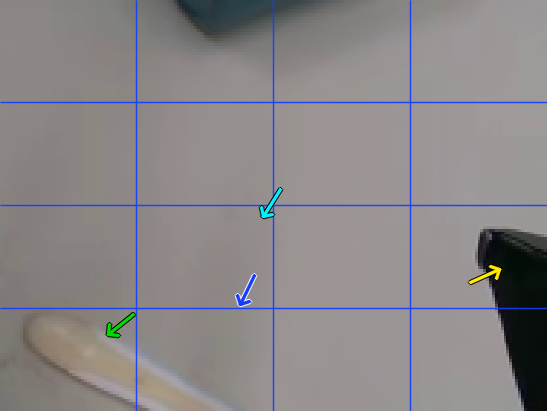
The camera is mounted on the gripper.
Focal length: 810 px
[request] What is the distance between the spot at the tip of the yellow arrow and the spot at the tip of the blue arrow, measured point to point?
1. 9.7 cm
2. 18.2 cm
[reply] 2.
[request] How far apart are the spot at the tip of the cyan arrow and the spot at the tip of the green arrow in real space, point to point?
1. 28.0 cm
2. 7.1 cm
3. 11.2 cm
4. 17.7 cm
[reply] 2.
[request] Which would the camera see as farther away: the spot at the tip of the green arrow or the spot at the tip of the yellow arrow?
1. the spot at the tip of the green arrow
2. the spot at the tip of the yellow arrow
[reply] 1.
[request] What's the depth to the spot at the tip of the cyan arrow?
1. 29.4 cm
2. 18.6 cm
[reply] 1.
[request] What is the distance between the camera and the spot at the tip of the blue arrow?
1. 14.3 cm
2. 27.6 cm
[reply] 2.
